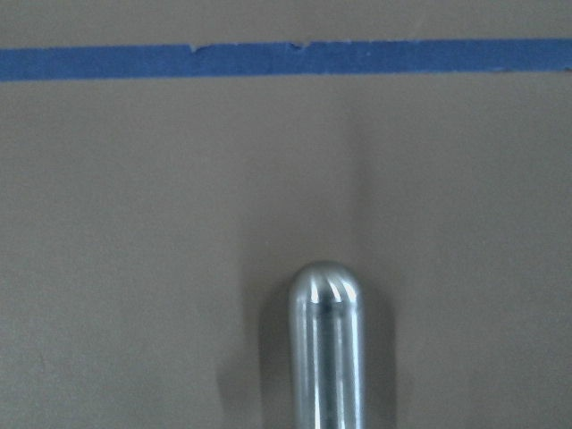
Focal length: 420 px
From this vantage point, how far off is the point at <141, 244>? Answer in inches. about 5.6 inches
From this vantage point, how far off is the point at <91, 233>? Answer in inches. about 5.6 inches
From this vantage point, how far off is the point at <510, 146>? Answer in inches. about 5.4 inches
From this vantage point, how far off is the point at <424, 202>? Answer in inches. about 5.5 inches
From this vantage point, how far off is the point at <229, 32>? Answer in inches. about 5.0 inches
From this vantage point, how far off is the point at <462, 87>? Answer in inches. about 5.2 inches
